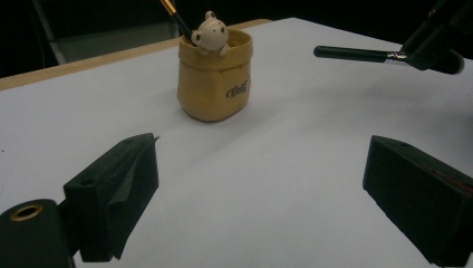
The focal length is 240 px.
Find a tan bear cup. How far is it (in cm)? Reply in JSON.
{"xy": [214, 85], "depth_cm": 23.6}
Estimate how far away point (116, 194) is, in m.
0.067
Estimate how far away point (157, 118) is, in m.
0.266
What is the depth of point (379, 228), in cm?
17.2
